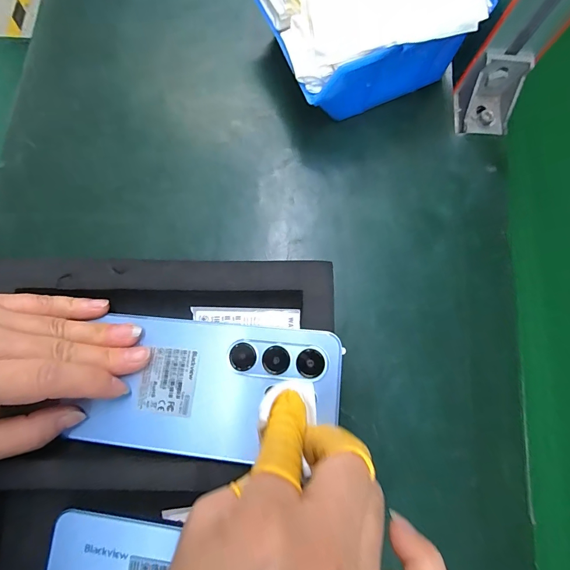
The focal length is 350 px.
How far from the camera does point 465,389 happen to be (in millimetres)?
233

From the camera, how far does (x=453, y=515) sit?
22.5 centimetres

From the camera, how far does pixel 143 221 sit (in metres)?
0.262

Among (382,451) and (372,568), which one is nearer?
(372,568)

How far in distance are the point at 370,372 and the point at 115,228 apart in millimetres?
213

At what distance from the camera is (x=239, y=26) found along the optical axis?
0.303m

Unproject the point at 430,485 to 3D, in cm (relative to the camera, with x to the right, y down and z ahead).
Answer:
(9.5, 13.0, 22.6)

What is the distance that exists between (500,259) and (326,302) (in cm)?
14.1

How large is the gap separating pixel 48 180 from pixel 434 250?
0.294 m

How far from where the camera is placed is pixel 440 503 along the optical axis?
0.225 meters

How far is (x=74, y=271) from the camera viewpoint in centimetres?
22.3

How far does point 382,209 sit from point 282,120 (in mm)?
106

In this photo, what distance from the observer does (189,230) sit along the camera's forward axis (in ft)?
0.852

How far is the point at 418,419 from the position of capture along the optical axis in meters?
0.231

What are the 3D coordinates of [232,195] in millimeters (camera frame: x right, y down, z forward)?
(-40, -68, 267)

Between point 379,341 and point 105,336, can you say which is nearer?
point 105,336

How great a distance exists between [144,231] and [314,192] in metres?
0.130

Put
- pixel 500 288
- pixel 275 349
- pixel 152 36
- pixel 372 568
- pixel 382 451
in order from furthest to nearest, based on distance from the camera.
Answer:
pixel 152 36 > pixel 500 288 > pixel 382 451 > pixel 275 349 > pixel 372 568

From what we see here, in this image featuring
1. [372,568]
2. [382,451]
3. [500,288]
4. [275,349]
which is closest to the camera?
[372,568]

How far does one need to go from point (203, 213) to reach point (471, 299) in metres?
0.206

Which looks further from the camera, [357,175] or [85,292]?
[357,175]

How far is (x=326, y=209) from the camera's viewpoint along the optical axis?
0.861ft

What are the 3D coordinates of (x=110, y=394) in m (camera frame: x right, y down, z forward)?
(-0.098, 0.062, 0.196)
